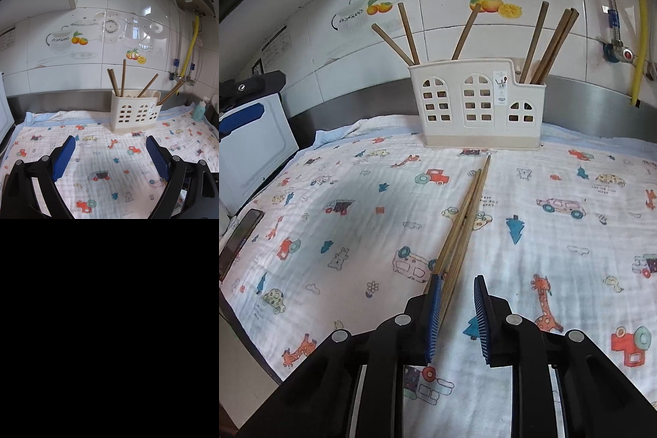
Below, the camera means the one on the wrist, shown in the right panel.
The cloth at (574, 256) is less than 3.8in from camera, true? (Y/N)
N
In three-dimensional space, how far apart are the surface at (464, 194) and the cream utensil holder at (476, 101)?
Around 5.5in.
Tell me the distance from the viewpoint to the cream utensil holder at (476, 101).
Depth: 9.9in.
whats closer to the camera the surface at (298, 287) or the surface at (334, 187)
The surface at (298, 287) is the nearer one.
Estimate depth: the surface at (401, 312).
I'd say 5.7in.
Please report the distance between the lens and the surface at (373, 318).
About 5.7in from the camera.
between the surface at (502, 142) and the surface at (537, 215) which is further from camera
The surface at (502, 142), by depth.
